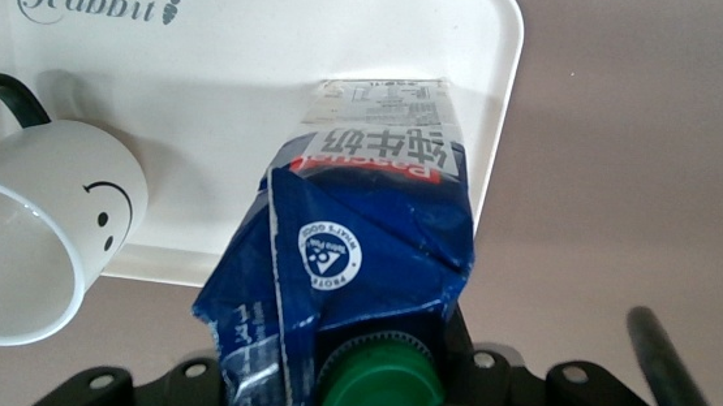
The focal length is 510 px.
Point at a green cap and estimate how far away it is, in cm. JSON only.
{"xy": [381, 394], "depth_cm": 10.6}
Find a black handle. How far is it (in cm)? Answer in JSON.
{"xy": [9, 89], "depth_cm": 25.6}
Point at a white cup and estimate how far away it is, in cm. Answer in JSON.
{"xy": [59, 186], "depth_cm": 23.4}
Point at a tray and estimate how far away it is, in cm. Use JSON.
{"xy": [192, 43], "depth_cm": 27.9}
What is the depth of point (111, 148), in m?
0.281
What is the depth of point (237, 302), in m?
0.117
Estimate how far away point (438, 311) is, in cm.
12.2
